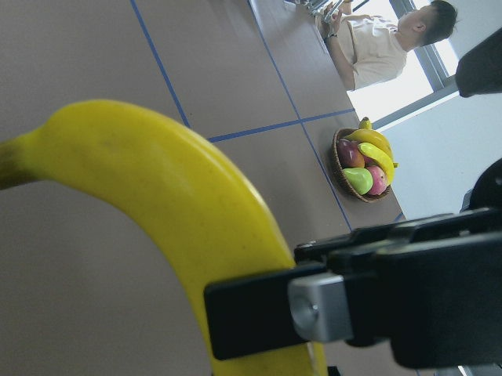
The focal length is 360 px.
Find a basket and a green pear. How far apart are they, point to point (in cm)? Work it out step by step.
Basket: pixel (342, 132), depth ≈ 104.7 cm
Green pear: pixel (359, 178), depth ≈ 96.9 cm
Offset in the image plane ≈ 13.6 cm
Depth offset = 104.7 − 96.9 = 7.8 cm
Distance = √(offset in the image plane² + depth offset²) = √(13.6² + 7.8²) = 15.7 cm
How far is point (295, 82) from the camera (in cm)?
100.7
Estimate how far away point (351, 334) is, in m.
0.11
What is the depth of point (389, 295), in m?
0.10
